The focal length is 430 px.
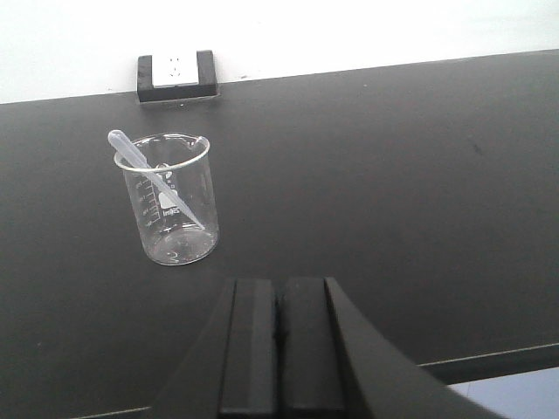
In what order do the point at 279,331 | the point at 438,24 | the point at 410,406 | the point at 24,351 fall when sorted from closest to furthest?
the point at 410,406 < the point at 279,331 < the point at 24,351 < the point at 438,24

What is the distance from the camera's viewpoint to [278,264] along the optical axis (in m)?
0.361

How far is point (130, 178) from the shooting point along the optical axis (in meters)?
0.332

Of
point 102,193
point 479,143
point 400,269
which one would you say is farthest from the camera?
point 479,143

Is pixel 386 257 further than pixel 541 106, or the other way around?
pixel 541 106

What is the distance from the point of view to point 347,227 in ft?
1.323

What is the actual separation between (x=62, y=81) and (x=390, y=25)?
67.6 cm

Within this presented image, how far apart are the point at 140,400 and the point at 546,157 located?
1.602 feet

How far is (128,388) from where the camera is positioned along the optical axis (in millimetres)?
265

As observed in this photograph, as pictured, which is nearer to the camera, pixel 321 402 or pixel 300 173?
pixel 321 402

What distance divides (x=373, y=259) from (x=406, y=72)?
616 millimetres

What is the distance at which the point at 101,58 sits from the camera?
0.853 metres

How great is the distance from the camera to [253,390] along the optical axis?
0.073 m

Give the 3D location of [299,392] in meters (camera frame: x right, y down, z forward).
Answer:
(0.003, 0.034, 0.076)

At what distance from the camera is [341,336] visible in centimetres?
8.6

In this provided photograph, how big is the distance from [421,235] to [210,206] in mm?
189

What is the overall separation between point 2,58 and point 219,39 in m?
0.415

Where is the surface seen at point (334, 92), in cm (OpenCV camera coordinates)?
(10.0, -19.2, 78.8)

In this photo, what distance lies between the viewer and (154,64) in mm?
840

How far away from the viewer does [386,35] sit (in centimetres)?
90.5

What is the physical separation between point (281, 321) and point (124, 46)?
0.871m

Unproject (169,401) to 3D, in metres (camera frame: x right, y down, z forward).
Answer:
(-0.017, 0.033, 0.069)

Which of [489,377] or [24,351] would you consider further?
[24,351]
